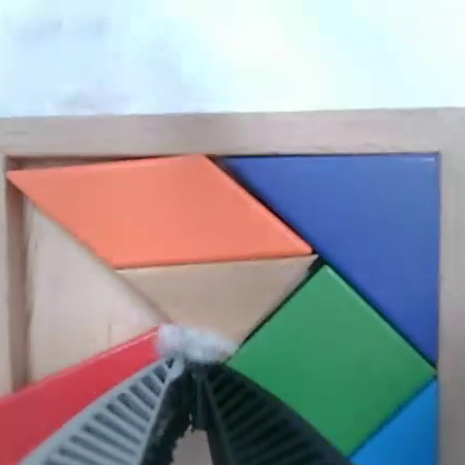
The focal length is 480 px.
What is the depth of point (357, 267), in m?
0.109
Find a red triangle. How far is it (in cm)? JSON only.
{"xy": [2, 428], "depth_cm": 11.8}
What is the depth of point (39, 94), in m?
0.120
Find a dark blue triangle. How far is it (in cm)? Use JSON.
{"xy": [361, 226], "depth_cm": 10.9}
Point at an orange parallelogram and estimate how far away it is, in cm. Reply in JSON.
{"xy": [158, 207], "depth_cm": 11.3}
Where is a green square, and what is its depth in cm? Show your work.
Pixel: (328, 357)
Edge pixels: (276, 312), (386, 419)
Apparent size = sqrt((386 - 276)^2 + (419 - 312)^2) = 153 px
Real size ≈ 3.6 cm
Distance = focal length * real size / apparent size = 480 * 3.6 / 153 = 11.3 cm
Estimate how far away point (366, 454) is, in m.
0.115
